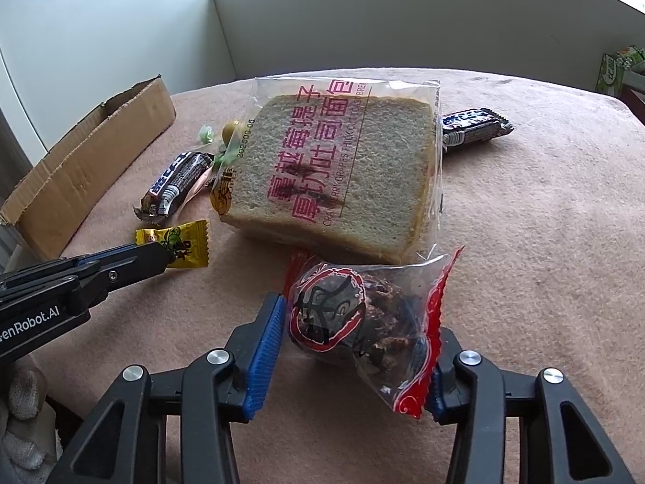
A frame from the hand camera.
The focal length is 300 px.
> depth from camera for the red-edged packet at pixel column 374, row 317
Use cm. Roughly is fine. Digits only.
9
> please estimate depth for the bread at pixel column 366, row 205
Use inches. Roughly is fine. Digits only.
5
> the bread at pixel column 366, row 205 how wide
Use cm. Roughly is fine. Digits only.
6
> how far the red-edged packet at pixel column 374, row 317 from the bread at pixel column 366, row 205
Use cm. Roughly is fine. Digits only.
5
